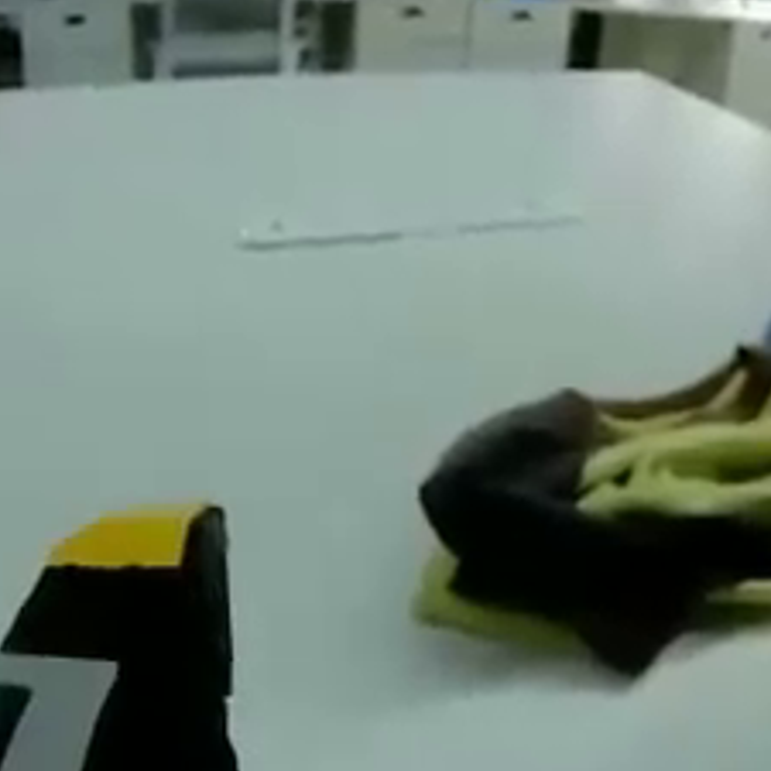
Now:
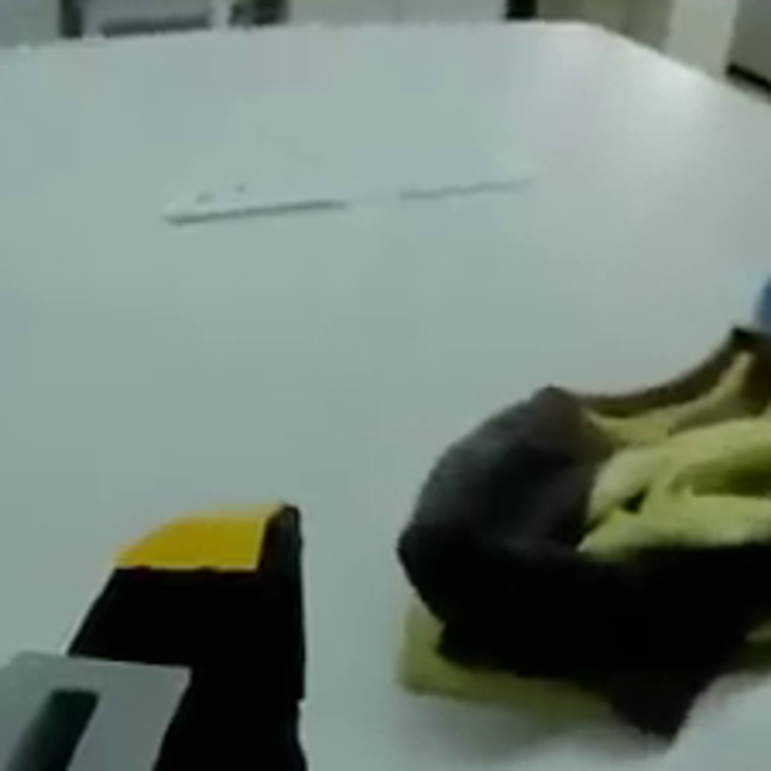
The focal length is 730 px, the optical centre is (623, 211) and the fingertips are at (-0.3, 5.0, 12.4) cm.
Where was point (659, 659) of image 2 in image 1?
[632, 609]
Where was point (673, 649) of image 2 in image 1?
[643, 600]
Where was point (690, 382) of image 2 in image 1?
[695, 391]
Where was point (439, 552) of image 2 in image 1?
[450, 498]
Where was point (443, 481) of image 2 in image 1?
[458, 453]
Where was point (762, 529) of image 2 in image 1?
[726, 506]
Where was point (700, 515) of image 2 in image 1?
[675, 491]
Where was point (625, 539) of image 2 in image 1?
[610, 504]
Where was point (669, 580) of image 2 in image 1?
[640, 538]
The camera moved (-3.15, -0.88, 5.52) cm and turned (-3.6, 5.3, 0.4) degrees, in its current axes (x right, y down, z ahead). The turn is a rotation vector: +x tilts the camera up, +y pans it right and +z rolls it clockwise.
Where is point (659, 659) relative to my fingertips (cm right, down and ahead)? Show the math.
In image 1: (632, 609)
Lens distortion: too large to triangulate
Depth ≈ 20.5 cm
Right of the camera ≈ 1.2 cm
Down from the camera ≈ 14.6 cm
From the fingertips = (right, down, depth) − fingertips = (1.2, 14.6, 20.5) − (-0.3, 5.0, 12.4) = (1.5, 9.6, 8.1) cm
Is that point where the fingertips would close? no
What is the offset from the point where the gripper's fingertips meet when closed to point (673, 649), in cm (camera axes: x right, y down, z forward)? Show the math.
In image 1: (643, 600)
Lens distortion: too large to triangulate
Depth ≈ 20.5 cm
Right of the camera ≈ 1.6 cm
Down from the camera ≈ 14.2 cm
From the fingertips = (right, down, depth) − fingertips = (1.6, 14.2, 20.5) − (-0.3, 5.0, 12.4) = (1.9, 9.2, 8.1) cm
Is that point where the fingertips would close? no
